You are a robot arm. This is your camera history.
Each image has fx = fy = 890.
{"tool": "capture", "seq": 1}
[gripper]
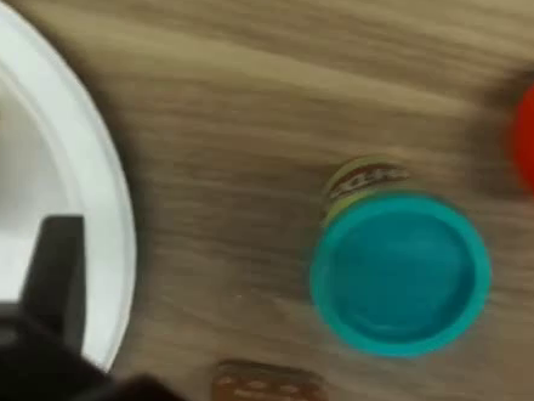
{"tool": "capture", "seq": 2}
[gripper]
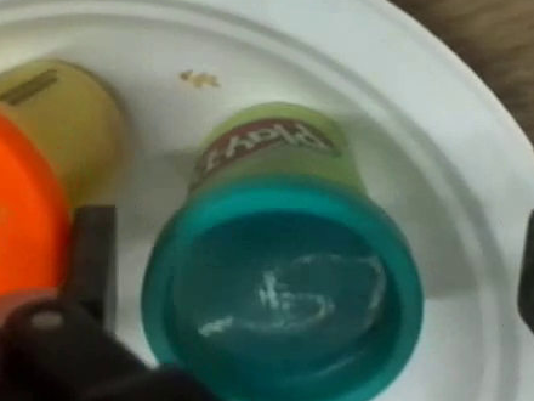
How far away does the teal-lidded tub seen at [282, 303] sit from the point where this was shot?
0.16m
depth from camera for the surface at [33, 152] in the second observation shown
0.15m
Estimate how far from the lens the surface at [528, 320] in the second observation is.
0.17m
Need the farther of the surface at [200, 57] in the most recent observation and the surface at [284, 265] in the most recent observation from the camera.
The surface at [200, 57] in the most recent observation
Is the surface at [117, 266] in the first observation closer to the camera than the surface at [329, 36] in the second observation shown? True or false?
False
